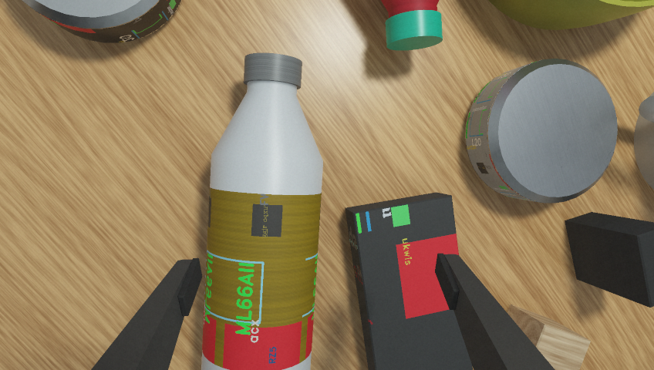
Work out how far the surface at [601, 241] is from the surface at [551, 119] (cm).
8.5 centimeters
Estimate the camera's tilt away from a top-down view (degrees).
10 degrees
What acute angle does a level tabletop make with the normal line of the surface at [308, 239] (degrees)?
41 degrees
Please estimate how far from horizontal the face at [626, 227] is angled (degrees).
90 degrees
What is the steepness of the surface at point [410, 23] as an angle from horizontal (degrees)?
27 degrees
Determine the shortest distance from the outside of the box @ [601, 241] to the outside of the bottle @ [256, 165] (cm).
17.4 centimeters
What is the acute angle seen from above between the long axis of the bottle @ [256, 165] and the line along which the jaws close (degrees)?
85 degrees
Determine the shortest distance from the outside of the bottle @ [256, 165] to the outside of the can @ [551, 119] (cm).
9.7 centimeters
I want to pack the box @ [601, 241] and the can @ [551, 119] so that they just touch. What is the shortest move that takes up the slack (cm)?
2.5 centimeters
